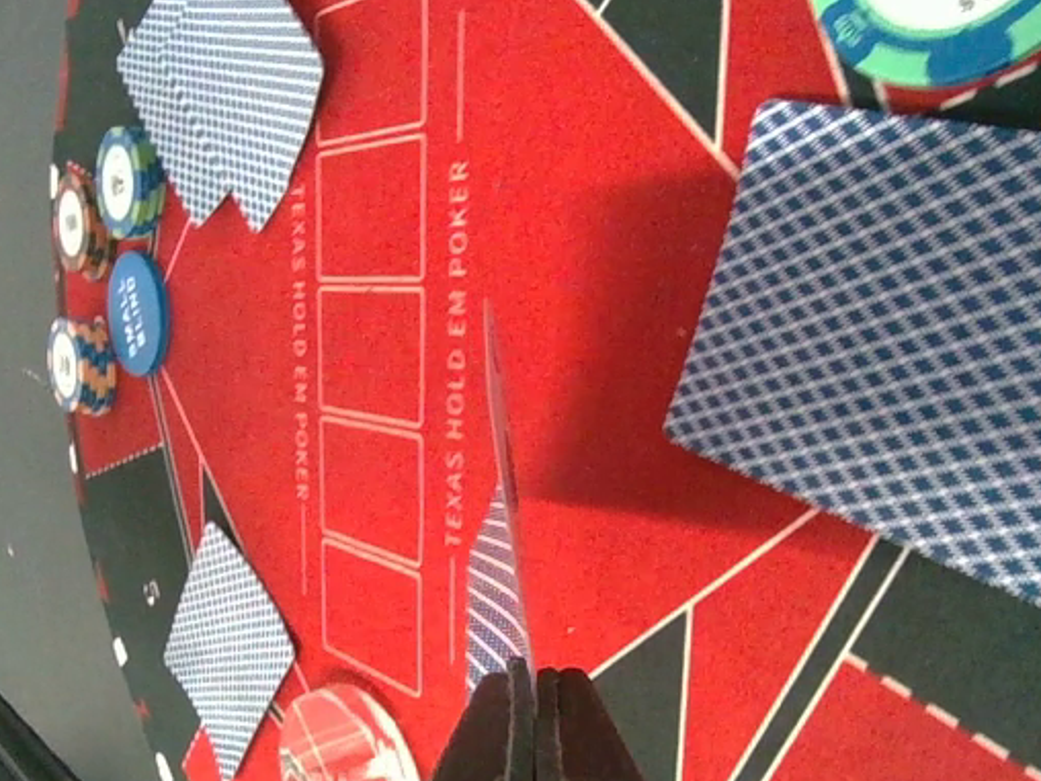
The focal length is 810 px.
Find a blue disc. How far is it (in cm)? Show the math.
Pixel: (138, 296)
Edge pixels: (139, 253), (139, 374)
Span in the image = 374 - 253 = 121 px
True span: about 4.6 cm
Depth = focal length * true span / span in the image = 810 * 4.6 / 121 = 30.8 cm
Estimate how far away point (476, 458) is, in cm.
19.3
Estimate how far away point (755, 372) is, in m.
0.141
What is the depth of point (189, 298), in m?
0.286
